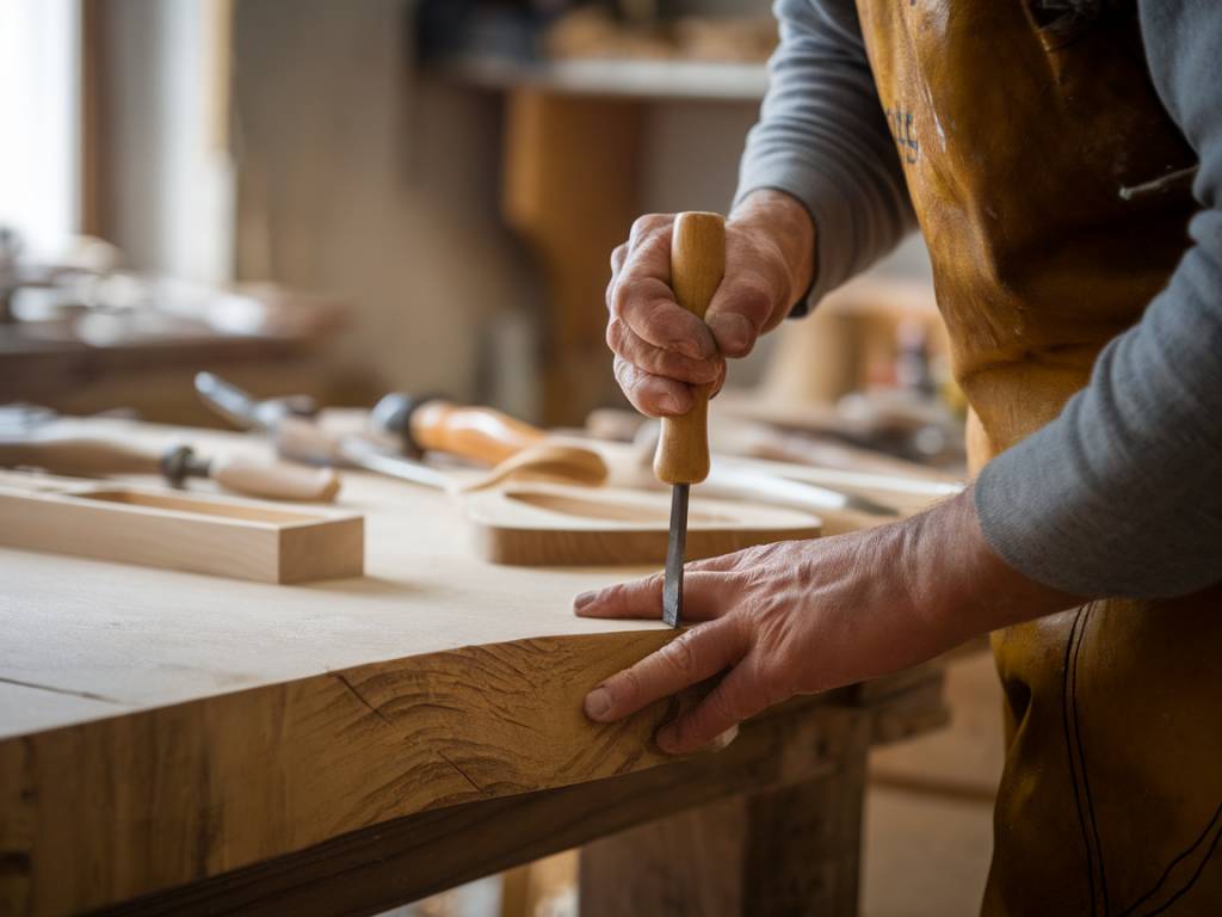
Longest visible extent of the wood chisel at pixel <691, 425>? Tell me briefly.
Around 0.25 m long.
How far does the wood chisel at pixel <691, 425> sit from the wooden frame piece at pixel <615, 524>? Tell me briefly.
Best guess: 0.20 m.
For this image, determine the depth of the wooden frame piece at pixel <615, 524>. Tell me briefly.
Roughly 1.54 m from the viewpoint.
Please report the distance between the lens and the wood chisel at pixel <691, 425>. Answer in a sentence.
I'd say 1.35 m.
